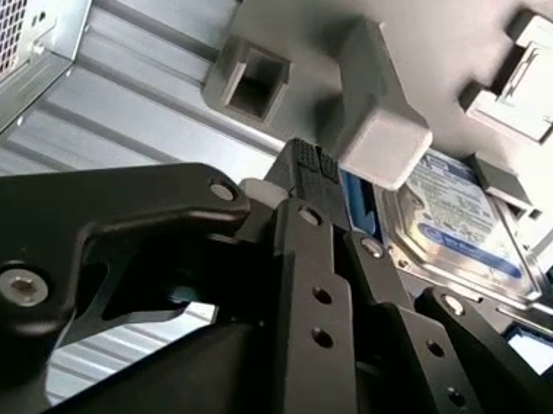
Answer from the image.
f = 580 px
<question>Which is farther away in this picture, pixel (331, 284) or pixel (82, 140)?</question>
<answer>pixel (82, 140)</answer>
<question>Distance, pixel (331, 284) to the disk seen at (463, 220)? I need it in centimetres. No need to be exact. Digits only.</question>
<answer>21</answer>
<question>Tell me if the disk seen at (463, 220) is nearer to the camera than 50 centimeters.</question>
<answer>yes</answer>
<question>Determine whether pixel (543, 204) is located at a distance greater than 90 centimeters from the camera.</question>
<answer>no</answer>
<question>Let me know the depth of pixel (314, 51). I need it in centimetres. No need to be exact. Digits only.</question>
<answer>34</answer>
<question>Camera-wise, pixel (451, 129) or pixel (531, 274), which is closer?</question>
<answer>pixel (531, 274)</answer>
